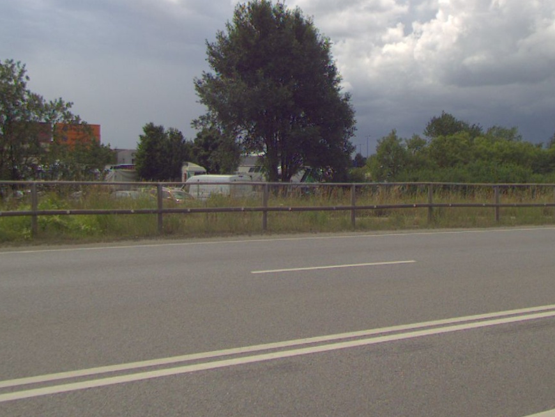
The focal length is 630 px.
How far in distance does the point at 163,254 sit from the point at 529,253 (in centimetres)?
646

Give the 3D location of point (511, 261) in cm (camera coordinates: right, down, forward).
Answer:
(375, 81, 1014)

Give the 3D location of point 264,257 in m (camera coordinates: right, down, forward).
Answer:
(-0.22, 0.74, 10.16)

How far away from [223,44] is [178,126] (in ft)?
87.1

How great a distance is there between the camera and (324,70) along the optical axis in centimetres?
4174

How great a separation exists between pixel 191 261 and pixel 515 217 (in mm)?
12323

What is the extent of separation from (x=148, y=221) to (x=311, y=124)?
26.3 meters

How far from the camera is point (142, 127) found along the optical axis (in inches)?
2680

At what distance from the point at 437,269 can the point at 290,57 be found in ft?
106

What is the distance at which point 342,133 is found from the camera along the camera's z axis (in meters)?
41.6

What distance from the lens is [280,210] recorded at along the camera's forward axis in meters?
17.7

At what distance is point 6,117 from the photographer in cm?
2201

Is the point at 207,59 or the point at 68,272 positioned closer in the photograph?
the point at 68,272

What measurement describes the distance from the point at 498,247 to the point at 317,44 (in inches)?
1262

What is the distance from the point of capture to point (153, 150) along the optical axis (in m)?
66.4

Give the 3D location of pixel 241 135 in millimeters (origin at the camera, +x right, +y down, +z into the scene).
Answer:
(-2522, -4804, 43143)

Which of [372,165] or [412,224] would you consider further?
[372,165]

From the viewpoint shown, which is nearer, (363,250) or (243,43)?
(363,250)

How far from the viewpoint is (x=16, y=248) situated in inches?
418

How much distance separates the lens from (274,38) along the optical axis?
40.0 metres

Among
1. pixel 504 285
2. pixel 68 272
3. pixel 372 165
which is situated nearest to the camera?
pixel 504 285

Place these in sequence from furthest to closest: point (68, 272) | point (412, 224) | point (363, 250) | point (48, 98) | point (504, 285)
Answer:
point (48, 98) > point (412, 224) > point (363, 250) > point (68, 272) > point (504, 285)

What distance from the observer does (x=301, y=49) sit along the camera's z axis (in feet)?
129
